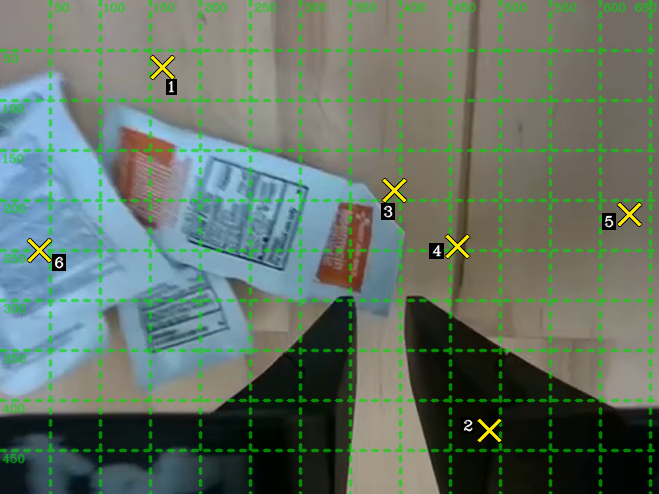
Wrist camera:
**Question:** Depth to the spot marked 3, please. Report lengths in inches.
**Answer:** 4.5

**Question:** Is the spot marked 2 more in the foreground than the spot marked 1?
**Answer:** yes

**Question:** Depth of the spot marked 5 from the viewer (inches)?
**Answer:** 4.3

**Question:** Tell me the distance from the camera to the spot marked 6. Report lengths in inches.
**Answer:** 4.6

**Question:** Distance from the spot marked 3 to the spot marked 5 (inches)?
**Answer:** 2.4

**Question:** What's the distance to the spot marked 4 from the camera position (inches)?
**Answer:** 4.6

